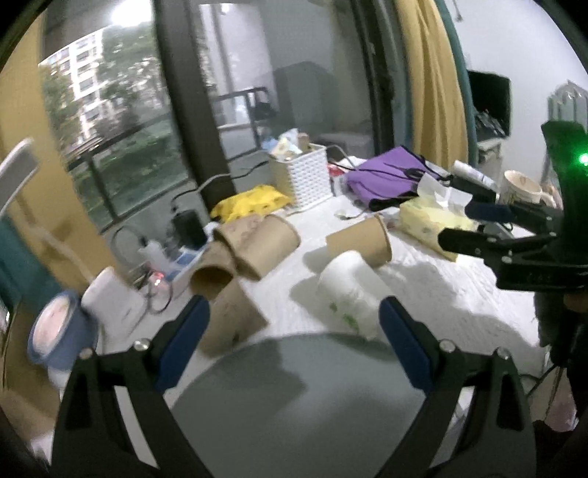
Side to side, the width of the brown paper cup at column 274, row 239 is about 0.06m.
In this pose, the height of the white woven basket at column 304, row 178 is 0.11m.
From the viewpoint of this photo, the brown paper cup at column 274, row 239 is 0.32m away.
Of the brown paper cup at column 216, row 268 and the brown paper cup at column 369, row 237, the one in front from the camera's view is the brown paper cup at column 369, row 237.
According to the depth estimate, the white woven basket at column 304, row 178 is 0.43m from the camera.
